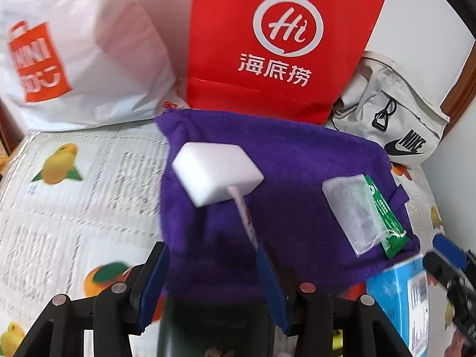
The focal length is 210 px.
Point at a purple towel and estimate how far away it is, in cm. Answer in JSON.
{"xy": [285, 174], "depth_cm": 25.5}
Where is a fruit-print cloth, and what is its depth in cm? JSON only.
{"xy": [62, 195], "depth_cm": 20.1}
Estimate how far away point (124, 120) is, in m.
0.24
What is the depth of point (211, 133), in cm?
24.8
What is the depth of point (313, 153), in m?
0.28
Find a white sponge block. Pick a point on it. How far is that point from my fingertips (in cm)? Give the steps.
Where the fingertips would meet: at (212, 248), depth ≈ 13.1 cm
White sponge block: at (217, 170), depth ≈ 17.7 cm
Ahead = object depth - fingertip depth = 17.7 - 13.1 = 4.6 cm
Right of the fingertips ≈ 0.4 cm
Down from the fingertips ≈ -5.4 cm
Distance = sqrt(ahead^2 + right^2 + down^2) = sqrt(4.6^2 + 0.4^2 + (-5.4)^2) = 7.1 cm
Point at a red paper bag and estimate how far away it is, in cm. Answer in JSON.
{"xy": [278, 36], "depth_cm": 18.8}
